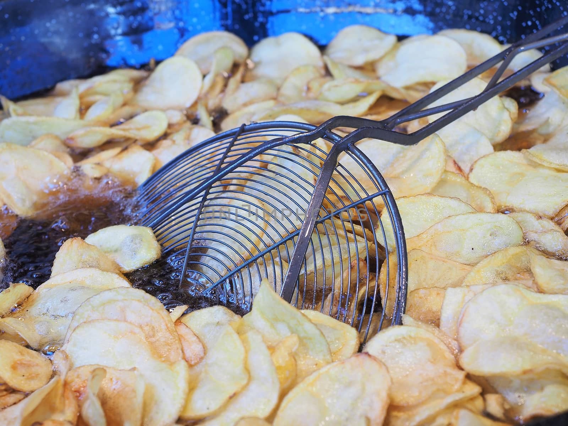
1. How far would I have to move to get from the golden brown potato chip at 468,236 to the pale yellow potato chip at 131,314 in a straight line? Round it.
17 cm
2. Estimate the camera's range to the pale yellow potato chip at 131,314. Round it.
34 cm
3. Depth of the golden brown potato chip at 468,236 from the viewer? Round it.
37 cm
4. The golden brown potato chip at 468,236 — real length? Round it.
6 cm
